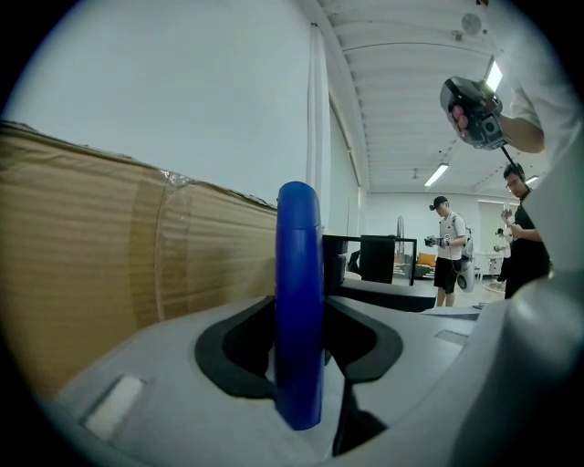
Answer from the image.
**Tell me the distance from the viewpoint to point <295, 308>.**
Depth: 7.7 cm.

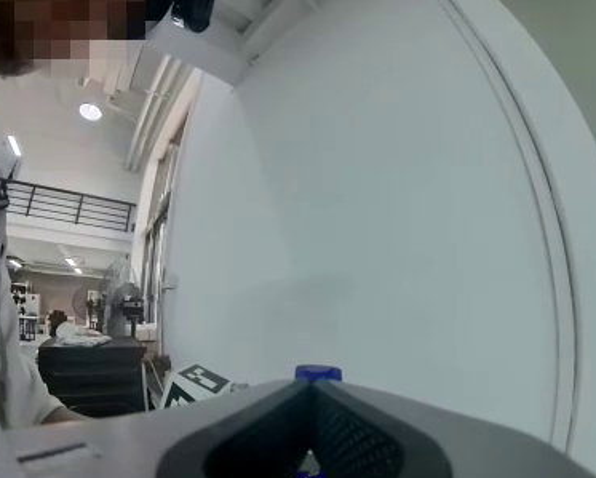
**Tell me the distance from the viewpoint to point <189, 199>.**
Depth: 155.5 cm.

